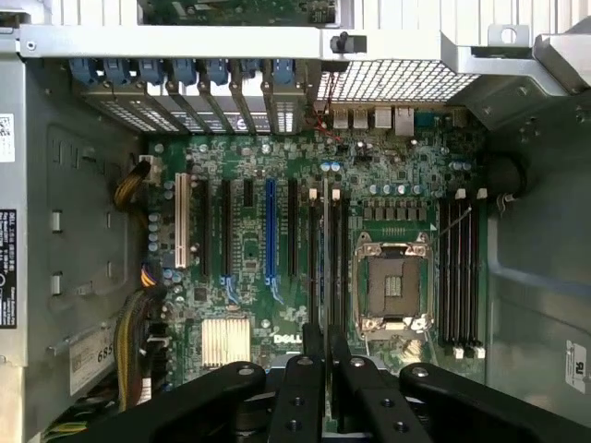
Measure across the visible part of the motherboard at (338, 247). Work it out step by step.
True size ≈ 32.0 cm
Opposite edges: (148, 251), (485, 244)
Apparent size = √((485 - 148)² + (251 - 244)²) = 337 px
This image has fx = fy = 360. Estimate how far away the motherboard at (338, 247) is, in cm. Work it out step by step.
Depth = focal length · true size / apparent size = 360 · 32.0 / 337 = 34.2 cm
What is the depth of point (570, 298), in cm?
24.6
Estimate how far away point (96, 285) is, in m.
0.266
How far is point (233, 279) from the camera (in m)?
0.342
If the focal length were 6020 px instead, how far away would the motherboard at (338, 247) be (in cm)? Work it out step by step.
Depth = focal length · true size / apparent size = 6020 · 32.0 / 337 = 571.6 cm
